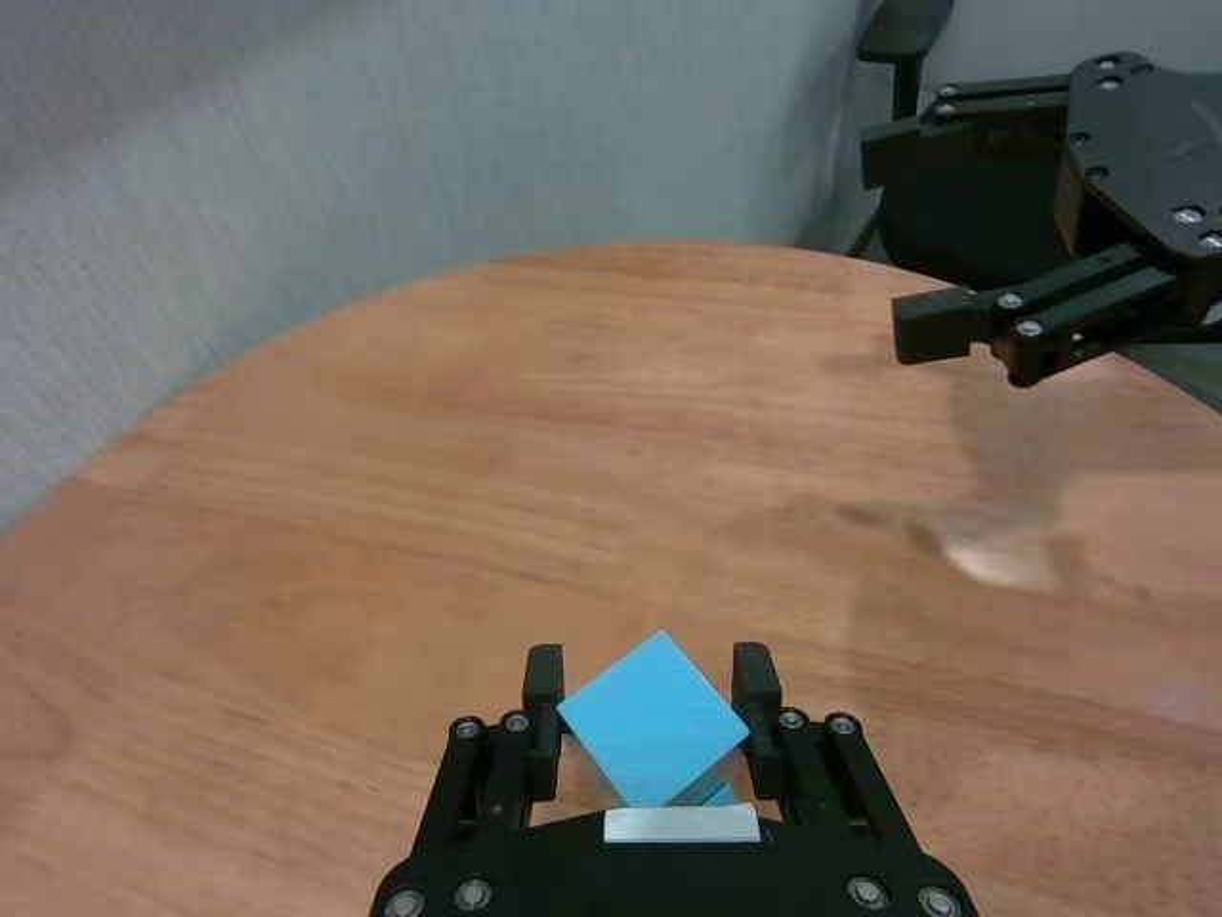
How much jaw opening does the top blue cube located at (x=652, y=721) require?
1.1 inches
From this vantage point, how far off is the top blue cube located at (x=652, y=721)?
6.1 inches
